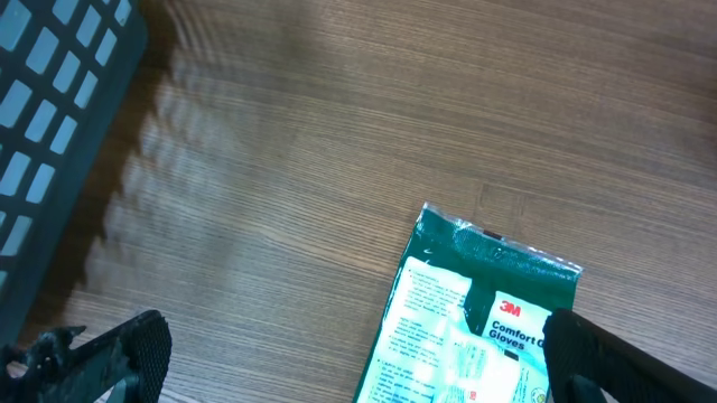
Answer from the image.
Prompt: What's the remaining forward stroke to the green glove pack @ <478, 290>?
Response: 0.15 metres

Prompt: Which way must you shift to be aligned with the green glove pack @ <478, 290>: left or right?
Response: right

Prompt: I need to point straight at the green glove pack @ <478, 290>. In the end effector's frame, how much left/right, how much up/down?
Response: right by 0.09 metres / down by 0.11 metres

